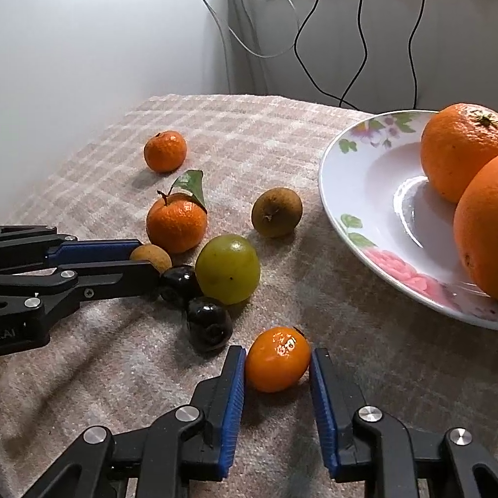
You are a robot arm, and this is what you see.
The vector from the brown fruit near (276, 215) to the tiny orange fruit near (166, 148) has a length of 5.5 in.
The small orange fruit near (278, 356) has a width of 1.1 in.
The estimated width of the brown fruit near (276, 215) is 1.1 in.
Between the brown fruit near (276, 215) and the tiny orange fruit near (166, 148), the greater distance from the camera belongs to the tiny orange fruit.
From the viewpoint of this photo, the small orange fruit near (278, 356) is 4.4 in away.
